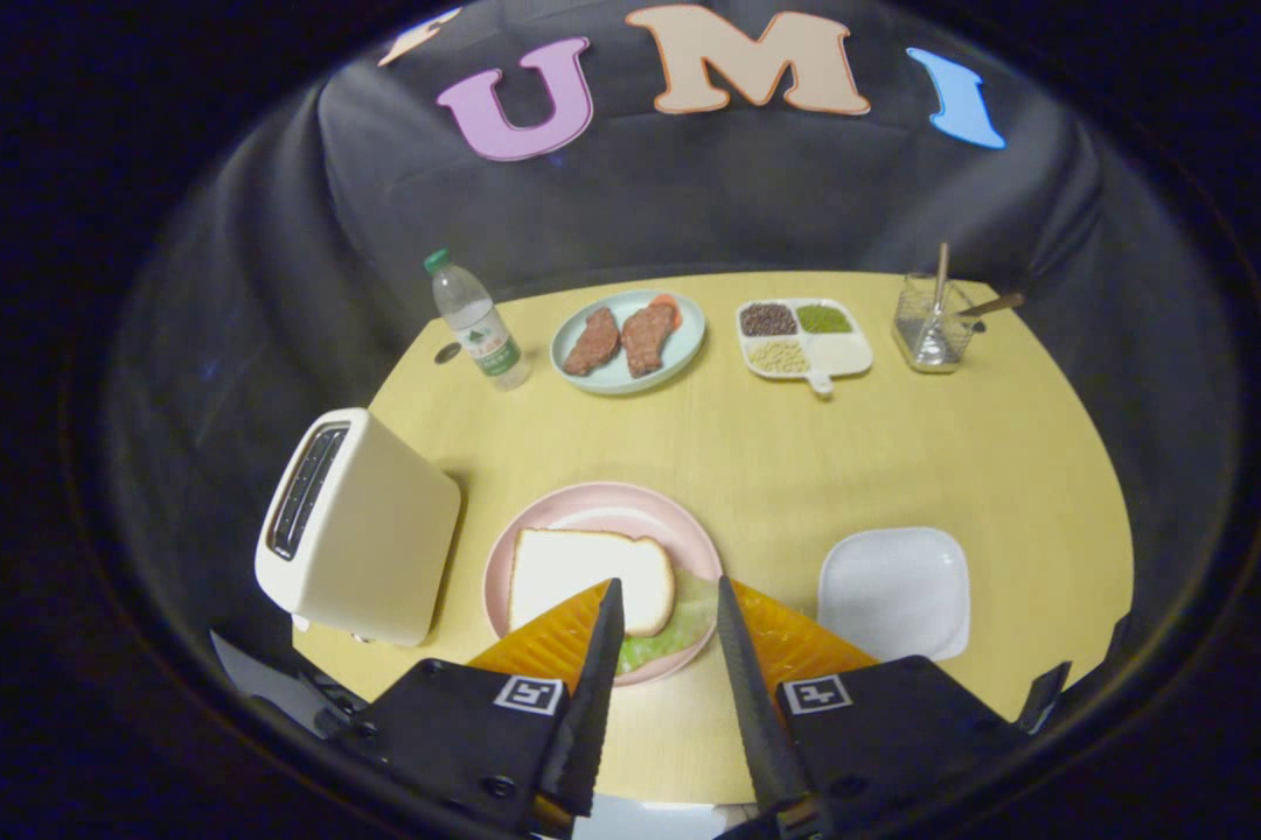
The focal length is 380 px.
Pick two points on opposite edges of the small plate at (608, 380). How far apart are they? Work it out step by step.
Actual size ≈ 21.7 cm
Edge pixels: (553, 361), (705, 323)
Apparent size = √((705 − 553)² + (361 − 323)²) = 157 px
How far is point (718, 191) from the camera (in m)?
0.562
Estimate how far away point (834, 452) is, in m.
0.368
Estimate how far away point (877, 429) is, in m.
0.378
